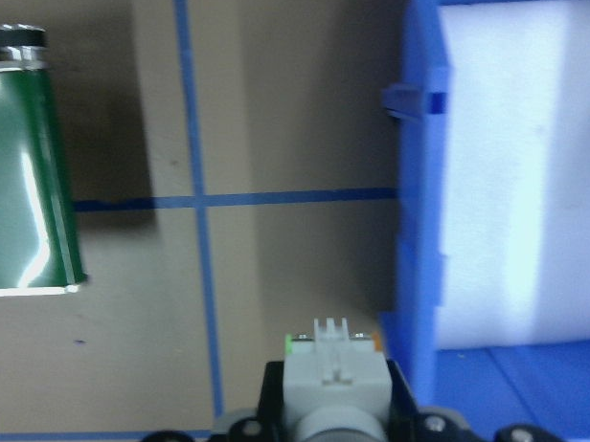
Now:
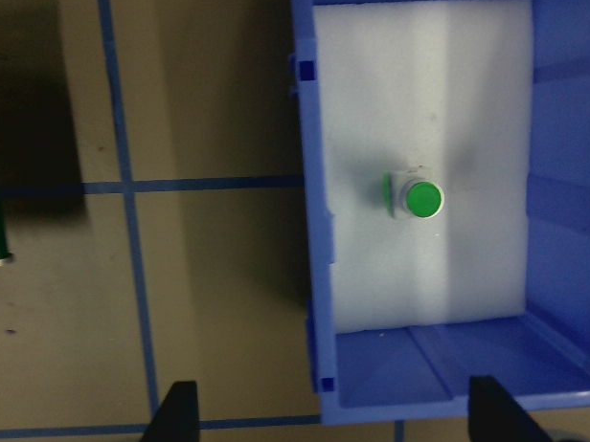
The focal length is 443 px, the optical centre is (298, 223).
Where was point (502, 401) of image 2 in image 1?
on the gripper
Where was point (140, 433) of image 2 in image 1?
[204, 438]
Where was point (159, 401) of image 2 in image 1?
[223, 409]
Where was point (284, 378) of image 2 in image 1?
hidden
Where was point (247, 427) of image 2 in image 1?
hidden
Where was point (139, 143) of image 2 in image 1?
[212, 158]
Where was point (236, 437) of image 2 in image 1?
out of view
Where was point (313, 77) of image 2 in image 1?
moved
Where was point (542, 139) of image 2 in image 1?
out of view
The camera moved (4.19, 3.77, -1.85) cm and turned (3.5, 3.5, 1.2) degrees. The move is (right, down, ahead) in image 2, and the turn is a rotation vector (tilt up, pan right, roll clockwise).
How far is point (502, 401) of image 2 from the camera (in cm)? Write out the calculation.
Same point in image 1: it moves with the camera, so can't triangulate
Depth ≈ 12.6 cm
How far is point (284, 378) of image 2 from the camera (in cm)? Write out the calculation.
Same point in image 1: hidden, so can't triangulate
Depth ≈ 42.7 cm
